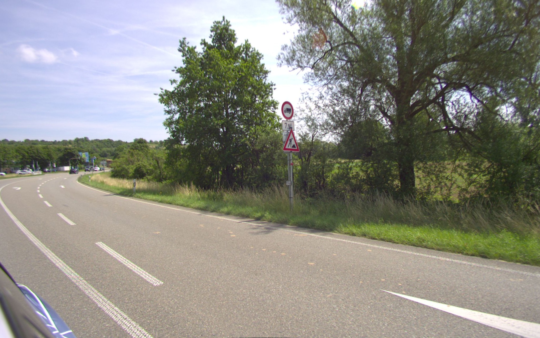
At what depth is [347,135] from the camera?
14257 millimetres

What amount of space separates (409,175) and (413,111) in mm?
3202

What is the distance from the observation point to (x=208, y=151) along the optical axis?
22.0 meters

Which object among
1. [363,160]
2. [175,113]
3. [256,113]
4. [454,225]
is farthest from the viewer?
[175,113]

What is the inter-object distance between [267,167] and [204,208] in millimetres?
8845

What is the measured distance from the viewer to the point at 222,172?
24168mm

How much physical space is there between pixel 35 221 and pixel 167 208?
4.26 metres

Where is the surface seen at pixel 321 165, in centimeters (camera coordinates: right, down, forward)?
(353, -14, 1767)

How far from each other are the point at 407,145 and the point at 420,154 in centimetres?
71

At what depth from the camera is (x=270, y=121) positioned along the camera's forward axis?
850 inches

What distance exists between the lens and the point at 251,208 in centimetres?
1084

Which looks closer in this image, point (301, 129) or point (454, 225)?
point (454, 225)

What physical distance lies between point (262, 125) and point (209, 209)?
1077 cm

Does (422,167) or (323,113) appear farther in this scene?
(323,113)

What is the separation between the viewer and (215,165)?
86.7ft

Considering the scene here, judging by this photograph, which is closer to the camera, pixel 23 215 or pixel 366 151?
pixel 23 215

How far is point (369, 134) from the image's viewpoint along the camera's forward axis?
12.6 m

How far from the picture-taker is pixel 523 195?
31.7ft

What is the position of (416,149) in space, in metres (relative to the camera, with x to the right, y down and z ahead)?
(6.73, -0.82, 12.51)

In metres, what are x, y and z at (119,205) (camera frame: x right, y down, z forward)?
(-6.76, 1.69, 13.00)

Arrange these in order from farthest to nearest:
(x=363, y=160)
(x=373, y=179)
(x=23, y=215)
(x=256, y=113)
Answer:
(x=256, y=113), (x=363, y=160), (x=373, y=179), (x=23, y=215)

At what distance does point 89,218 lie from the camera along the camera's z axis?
9.14 m

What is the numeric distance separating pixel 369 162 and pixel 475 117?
5095mm
